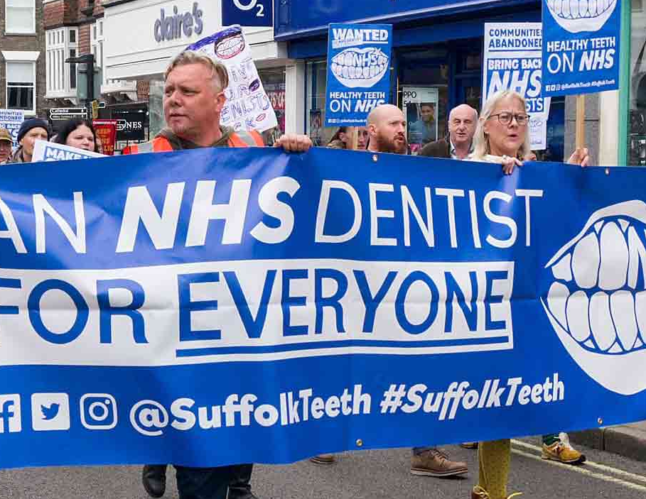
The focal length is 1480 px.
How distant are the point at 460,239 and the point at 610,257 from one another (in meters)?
0.90

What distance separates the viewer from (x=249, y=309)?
5388 mm

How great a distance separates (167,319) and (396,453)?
3608 mm

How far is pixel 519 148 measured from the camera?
262 inches

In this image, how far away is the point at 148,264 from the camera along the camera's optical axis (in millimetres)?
5260

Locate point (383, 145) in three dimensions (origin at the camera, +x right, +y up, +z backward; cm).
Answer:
(35, 60, -857)

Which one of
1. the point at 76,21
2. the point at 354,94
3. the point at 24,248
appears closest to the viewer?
the point at 24,248

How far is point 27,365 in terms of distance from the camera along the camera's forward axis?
5175 mm

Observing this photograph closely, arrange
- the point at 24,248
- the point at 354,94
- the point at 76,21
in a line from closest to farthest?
1. the point at 24,248
2. the point at 354,94
3. the point at 76,21

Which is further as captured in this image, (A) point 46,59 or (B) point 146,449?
(A) point 46,59

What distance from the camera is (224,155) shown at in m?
5.32

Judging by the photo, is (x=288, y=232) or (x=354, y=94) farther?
(x=354, y=94)

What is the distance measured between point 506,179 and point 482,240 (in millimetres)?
303

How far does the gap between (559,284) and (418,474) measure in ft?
6.47

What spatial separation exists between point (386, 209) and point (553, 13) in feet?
16.0

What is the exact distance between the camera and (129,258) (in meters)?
5.25

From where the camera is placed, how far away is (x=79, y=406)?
5.22 meters

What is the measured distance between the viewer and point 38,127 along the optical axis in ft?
30.9

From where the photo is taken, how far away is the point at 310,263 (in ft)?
18.2

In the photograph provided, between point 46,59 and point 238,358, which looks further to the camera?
point 46,59

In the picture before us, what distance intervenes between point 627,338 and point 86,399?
2.58m

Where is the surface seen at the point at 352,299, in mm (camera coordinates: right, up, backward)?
(114, -194, -5675)

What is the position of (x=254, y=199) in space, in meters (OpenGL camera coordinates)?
(-0.25, 0.18, -5.40)
